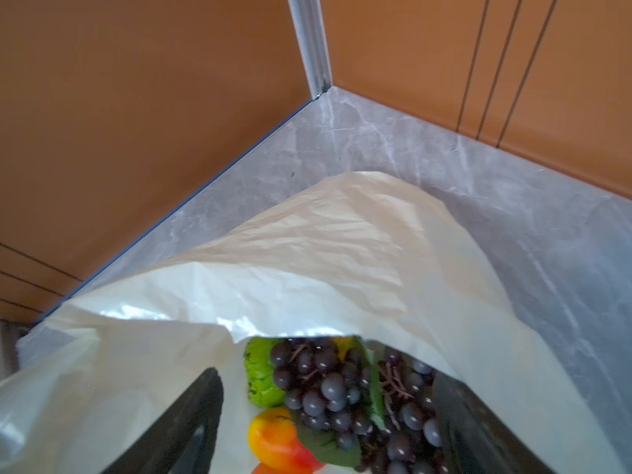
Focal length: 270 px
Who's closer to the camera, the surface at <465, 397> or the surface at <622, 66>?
the surface at <465, 397>
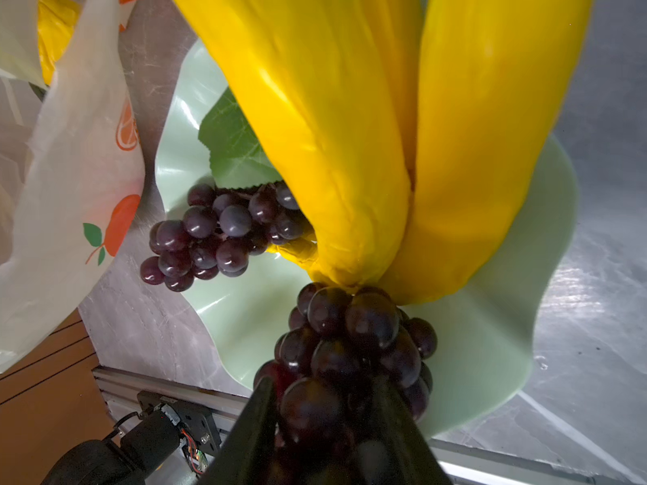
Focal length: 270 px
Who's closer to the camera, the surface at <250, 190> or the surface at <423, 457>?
the surface at <423, 457>
